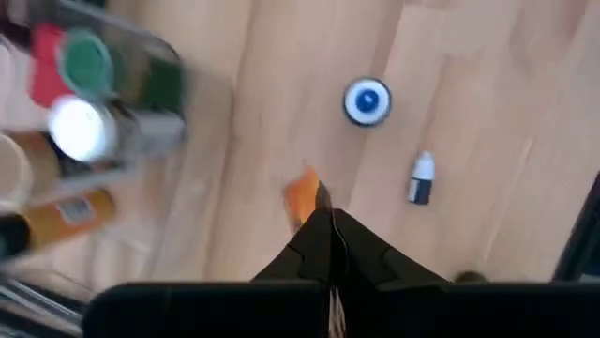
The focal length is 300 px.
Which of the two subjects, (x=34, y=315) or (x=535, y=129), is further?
(x=34, y=315)

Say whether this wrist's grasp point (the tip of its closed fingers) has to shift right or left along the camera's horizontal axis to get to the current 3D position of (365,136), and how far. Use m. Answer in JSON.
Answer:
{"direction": "right", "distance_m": 0.049}

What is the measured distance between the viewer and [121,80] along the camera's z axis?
0.217 metres

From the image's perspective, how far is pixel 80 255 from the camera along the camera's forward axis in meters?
0.380

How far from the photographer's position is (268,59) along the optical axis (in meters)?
0.294

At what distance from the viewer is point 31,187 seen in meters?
0.236

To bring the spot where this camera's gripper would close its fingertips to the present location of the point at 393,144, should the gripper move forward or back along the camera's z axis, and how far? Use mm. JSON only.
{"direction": "forward", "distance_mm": 176}

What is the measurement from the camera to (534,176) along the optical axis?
0.268 metres

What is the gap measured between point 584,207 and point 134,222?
457mm

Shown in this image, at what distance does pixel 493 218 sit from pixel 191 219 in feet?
1.011

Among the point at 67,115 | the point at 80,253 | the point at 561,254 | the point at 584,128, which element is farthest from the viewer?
the point at 80,253

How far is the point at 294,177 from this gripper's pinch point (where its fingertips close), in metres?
0.200

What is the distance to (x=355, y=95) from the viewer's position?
193 mm

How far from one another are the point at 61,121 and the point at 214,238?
7.11 inches

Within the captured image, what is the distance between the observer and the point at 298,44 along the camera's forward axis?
0.286 m

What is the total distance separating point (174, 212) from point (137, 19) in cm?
20.8

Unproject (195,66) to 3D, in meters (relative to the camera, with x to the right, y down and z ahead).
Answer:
(-0.109, -0.108, 0.308)

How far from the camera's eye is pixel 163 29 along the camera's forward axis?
30.8cm

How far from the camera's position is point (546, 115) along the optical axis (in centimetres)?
25.8

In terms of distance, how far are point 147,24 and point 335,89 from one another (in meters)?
0.206

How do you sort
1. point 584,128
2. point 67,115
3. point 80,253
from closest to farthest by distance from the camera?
1. point 67,115
2. point 584,128
3. point 80,253

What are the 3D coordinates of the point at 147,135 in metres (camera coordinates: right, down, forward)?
(-0.136, -0.032, 0.265)

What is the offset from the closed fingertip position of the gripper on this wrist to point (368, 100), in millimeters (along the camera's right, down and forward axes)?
(31, -63, 80)

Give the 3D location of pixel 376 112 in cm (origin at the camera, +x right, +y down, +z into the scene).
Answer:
(4.6, -3.7, 19.0)

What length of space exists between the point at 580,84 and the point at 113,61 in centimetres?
36.4

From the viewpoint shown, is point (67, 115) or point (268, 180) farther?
point (268, 180)
